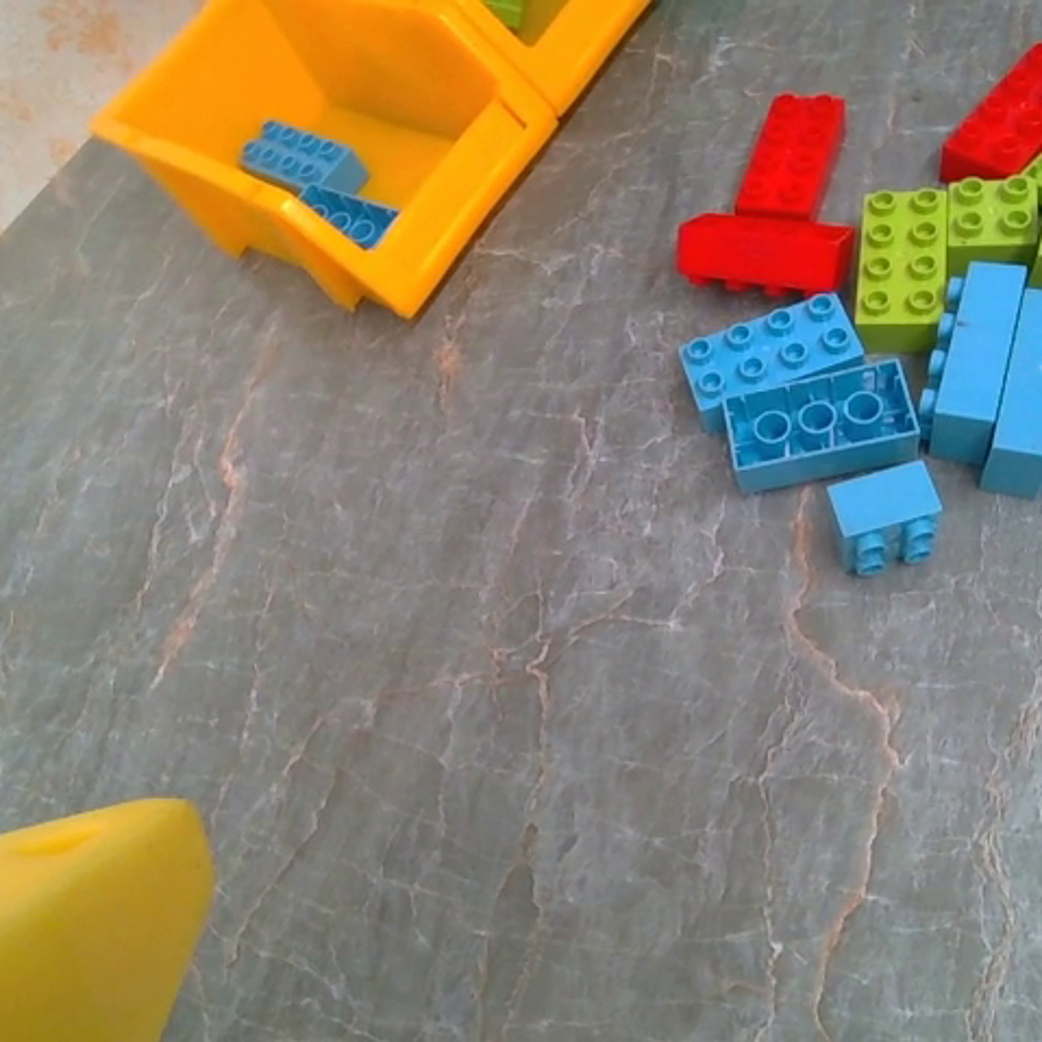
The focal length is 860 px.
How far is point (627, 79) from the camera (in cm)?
43.2
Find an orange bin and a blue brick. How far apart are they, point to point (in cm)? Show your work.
Orange bin: pixel (447, 98), depth ~ 41.1 cm
Blue brick: pixel (786, 346), depth ~ 31.9 cm
Difference across the image ~ 20.2 cm
Depth difference = 41.1 - 31.9 = 9.2 cm
Straight-line distance = sqrt(difference across the image**2 + depth difference**2) = sqrt(20.2**2 + 9.2**2) = 22.2 cm
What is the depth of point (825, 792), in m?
0.272
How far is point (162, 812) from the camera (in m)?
0.086
